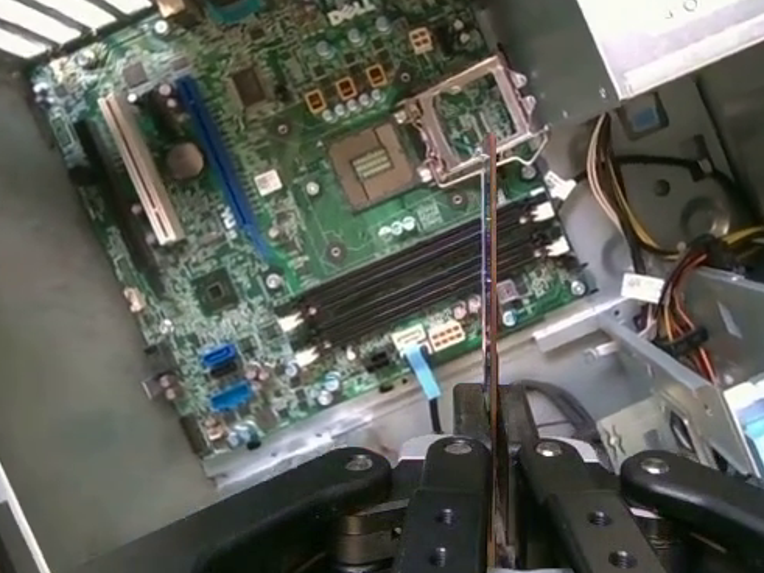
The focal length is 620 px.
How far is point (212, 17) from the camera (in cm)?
34.5
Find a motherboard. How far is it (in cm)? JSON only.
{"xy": [271, 156], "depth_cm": 34.9}
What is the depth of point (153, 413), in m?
0.33
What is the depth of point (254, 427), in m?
0.35
